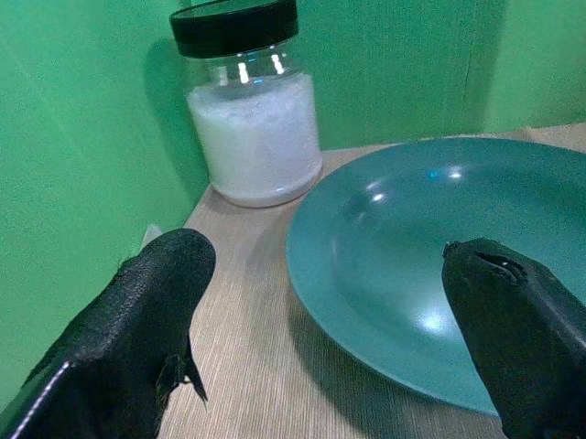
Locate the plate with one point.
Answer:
(429, 246)

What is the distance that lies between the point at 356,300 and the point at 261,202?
0.159 meters

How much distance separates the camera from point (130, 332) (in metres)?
0.063

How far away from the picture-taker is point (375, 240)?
273mm

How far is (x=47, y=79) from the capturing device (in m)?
0.239

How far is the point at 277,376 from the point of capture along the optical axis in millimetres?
204

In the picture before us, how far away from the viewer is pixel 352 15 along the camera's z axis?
13.99 inches

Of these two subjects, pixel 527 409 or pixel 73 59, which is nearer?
pixel 527 409

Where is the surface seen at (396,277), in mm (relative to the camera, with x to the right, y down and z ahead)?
(64, 38, 238)

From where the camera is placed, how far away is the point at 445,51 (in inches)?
14.58

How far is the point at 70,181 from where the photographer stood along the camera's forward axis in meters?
0.254

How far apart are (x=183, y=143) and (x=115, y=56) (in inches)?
3.81

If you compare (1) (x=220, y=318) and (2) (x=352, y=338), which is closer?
(2) (x=352, y=338)

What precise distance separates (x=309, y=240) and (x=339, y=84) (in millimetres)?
214

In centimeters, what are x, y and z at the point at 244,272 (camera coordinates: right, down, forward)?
(-3.8, 4.0, 27.9)

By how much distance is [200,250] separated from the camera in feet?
0.293

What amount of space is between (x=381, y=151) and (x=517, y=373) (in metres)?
0.276

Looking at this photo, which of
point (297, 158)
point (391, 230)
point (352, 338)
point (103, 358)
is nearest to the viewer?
point (103, 358)
